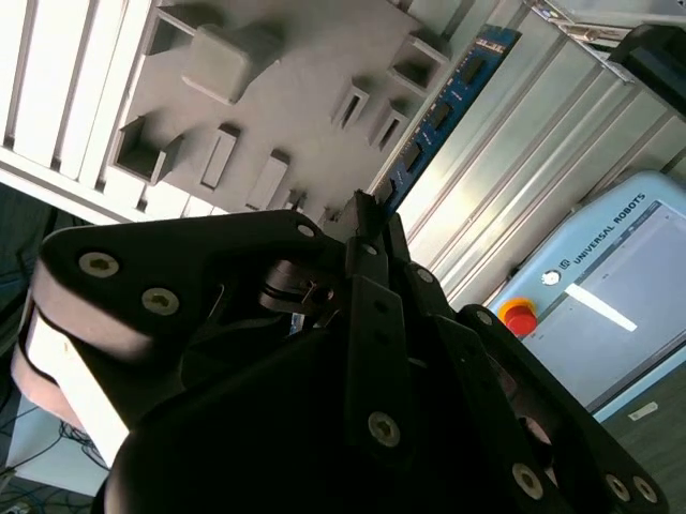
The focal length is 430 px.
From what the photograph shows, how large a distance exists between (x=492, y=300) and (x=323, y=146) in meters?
0.225

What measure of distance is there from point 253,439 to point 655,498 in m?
0.083

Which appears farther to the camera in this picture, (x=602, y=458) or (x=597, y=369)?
(x=597, y=369)

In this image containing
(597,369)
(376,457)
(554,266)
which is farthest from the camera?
(597,369)

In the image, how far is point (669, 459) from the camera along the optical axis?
204.0cm

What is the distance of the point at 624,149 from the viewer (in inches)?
14.43

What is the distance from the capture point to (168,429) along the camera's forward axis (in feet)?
0.189

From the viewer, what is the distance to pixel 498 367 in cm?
11.4

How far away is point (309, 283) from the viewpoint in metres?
0.113

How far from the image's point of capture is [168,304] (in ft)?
0.245

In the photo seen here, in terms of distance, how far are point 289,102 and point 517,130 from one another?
0.629 feet

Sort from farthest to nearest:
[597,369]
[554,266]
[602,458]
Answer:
[597,369] > [554,266] > [602,458]

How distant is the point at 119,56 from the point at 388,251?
0.308m

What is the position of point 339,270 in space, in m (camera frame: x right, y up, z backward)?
(-0.001, -0.005, -0.119)

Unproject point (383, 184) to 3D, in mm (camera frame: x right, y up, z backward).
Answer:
(16, 27, -164)

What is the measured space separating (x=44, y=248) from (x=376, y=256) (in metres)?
0.081

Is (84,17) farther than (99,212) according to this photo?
No

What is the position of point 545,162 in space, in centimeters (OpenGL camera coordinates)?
(18.0, 8.1, -37.3)

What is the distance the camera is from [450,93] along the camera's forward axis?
146 mm

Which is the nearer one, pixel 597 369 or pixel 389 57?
pixel 389 57

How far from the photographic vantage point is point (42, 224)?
4.178ft

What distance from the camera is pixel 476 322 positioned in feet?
0.405
